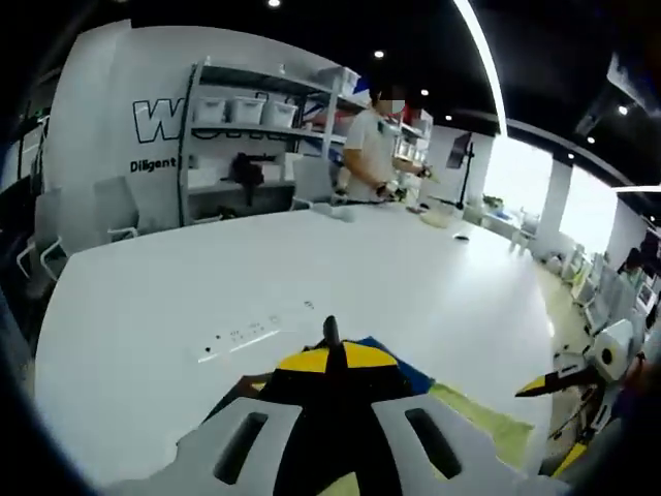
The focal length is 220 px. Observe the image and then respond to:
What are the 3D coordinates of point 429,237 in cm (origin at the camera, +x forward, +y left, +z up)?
(101.4, -46.1, 5.2)

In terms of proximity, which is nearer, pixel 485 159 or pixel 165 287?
pixel 165 287

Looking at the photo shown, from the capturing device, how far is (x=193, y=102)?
114.8 centimetres

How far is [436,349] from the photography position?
0.362m

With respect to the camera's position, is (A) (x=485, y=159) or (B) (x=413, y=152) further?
(A) (x=485, y=159)

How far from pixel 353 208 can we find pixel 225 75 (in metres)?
1.758

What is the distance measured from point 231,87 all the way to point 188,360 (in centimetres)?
262.6

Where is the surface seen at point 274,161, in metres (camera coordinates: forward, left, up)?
(2.578, 0.785, 1.099)

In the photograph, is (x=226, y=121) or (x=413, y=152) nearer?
(x=226, y=121)

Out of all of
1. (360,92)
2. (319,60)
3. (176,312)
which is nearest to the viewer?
(176,312)

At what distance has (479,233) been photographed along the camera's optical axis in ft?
4.342

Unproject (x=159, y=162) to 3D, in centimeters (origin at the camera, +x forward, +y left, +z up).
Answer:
(156.6, 179.0, 86.4)

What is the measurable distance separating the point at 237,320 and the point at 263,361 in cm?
10.6

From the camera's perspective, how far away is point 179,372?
228mm

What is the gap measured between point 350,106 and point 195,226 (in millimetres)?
2698

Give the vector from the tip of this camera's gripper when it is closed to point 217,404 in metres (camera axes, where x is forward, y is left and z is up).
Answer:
(0.081, 0.156, -0.159)

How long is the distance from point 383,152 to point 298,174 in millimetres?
882

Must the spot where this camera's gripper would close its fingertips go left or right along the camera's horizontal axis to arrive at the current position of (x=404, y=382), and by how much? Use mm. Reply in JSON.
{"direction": "right", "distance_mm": 27}

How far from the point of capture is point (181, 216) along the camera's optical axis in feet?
6.394

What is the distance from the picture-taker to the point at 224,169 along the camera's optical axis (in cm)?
194.0

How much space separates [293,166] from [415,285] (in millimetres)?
1698

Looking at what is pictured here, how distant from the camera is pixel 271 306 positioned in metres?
0.421

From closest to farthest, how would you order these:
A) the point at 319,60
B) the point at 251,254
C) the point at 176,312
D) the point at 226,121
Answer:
the point at 176,312
the point at 251,254
the point at 226,121
the point at 319,60

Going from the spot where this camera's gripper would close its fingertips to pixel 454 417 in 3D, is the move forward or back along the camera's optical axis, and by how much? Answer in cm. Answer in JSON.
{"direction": "back", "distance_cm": 8.0}

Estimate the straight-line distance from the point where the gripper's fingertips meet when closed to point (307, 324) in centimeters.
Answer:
28.9

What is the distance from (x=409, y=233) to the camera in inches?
40.02

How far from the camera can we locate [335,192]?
254.4 cm
